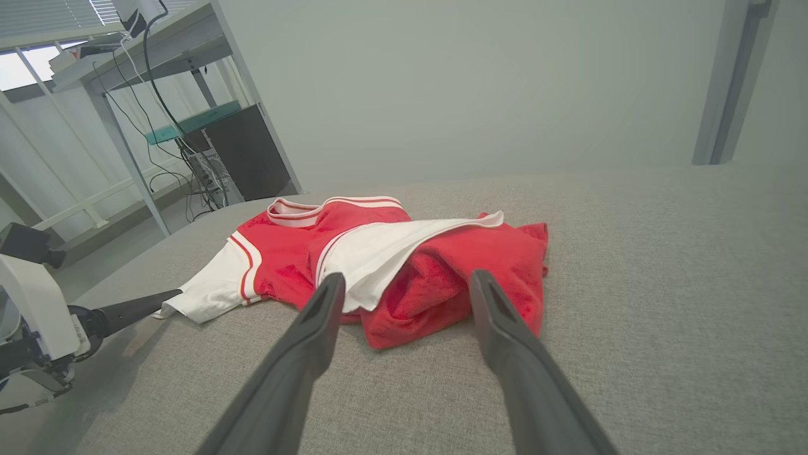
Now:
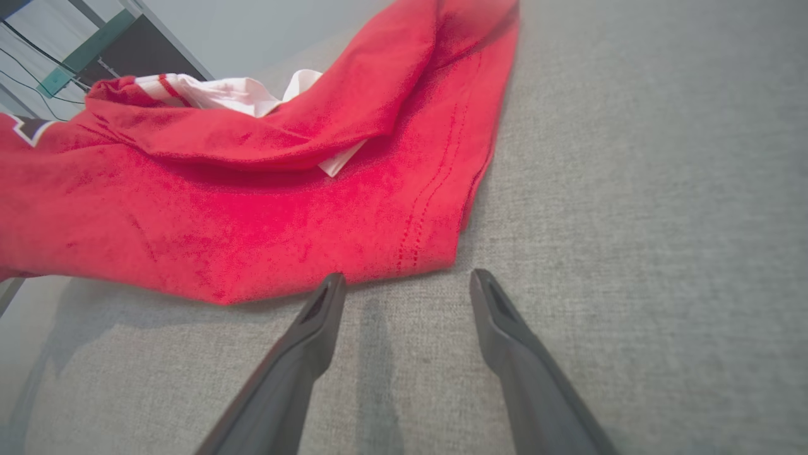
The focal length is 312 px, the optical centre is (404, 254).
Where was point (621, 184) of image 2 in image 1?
[566, 332]
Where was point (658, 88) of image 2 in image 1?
[594, 289]
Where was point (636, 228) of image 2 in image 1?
[569, 355]
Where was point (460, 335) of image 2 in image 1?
[473, 390]
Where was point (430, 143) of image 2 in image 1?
hidden
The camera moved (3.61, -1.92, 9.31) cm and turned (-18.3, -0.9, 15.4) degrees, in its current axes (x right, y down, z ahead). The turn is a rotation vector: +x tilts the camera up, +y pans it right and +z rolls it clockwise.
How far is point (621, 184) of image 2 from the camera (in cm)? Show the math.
Same point in image 1: (566, 332)
Lens distortion: small
Corrected for the turn = (566, 332) rotated by (18.3, 0.9, -15.4) degrees = (573, 186)
Parallax in x = 573 - 621 = -48 px
Pixels from centre = 573 - 404 = 169 px
Depth = (focal length · move right - pixels from centre · move ahead) / parallax = (312 · 3.61 - 169 · 9.31) / (-48) = (1126.32 - 1573.39) / (-48) = -447.07 / (-48) = 9.3 cm
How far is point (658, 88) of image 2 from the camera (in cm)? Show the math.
Same point in image 1: (594, 289)
Lens distortion: too large to triangulate
Depth ≈ 10.3 cm
